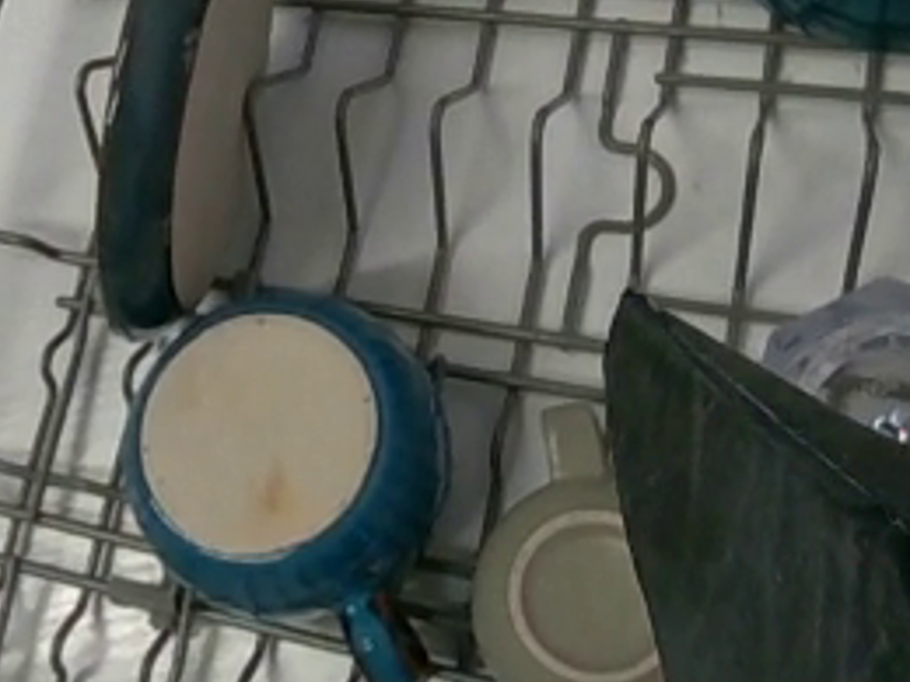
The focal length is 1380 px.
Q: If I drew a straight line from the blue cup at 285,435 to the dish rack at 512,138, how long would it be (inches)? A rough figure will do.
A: 5 inches
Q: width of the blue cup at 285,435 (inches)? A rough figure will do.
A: 3 inches
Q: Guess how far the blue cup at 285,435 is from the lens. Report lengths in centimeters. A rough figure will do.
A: 34 centimeters
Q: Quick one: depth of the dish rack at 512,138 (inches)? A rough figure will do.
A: 17 inches
